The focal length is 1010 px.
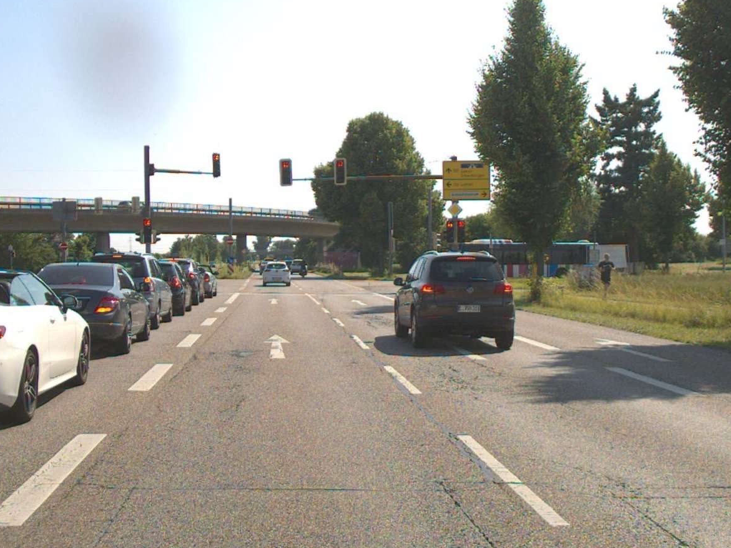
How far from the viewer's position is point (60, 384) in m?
10.6

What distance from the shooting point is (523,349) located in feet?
59.4

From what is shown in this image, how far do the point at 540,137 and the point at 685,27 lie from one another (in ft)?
52.2

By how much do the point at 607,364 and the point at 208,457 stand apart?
9098 mm

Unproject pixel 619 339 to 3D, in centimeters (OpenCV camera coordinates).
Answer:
(494, 123, 2004)

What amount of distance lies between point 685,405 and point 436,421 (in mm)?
3258

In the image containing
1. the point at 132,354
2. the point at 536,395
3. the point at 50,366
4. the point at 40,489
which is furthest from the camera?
the point at 132,354

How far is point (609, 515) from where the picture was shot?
6249 millimetres

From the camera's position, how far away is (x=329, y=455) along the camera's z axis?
7.90 m

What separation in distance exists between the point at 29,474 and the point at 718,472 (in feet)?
16.3

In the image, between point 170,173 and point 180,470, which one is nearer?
point 180,470

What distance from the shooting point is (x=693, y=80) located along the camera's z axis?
22051 mm

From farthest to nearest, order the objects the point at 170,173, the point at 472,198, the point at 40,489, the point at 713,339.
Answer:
the point at 472,198 → the point at 170,173 → the point at 713,339 → the point at 40,489

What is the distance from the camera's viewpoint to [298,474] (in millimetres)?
7110

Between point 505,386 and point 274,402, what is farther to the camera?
point 505,386

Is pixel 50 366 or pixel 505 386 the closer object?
pixel 50 366

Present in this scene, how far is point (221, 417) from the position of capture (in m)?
9.62

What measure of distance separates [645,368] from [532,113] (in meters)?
25.7

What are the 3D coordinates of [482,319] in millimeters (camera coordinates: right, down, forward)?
(1971, 726, 17213)

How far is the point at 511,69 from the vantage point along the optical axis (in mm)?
40101

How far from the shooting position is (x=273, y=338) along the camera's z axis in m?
19.6

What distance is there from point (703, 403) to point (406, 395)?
3275mm

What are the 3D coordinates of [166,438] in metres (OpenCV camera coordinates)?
(-1.68, 1.33, 8.44)
